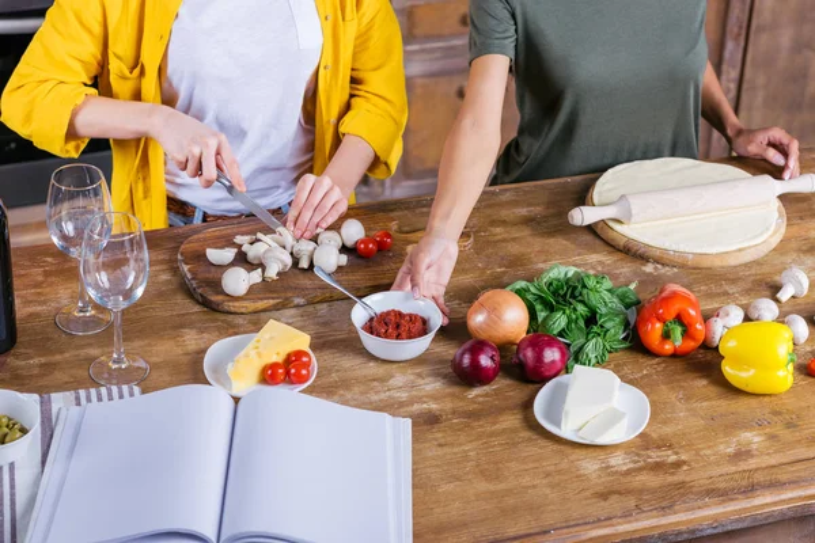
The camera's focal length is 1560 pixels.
- Measure longest side of the white plate seen at column 228, row 354. [meters]
= 0.14
- Width of the wine glass seen at column 116, row 287 greater than 0.2m? (yes/no)
= No.
- Which is the more distant of the rolled pizza dough and the block of yellow cheese?
= rolled pizza dough
- Is the wine glass seen at column 116, row 287 the larger one, or is the white dish with cheese cubes seen at column 592, row 407?
= wine glass
- What's the range from the camera to the white bowl with tomato sauce (meters)?
= 2.09
- The length of the rolled pizza dough is what (meters)?
= 0.27
- Quick one: is the white bowl with tomato sauce under 0.08m wide? (yes/no)
= No.
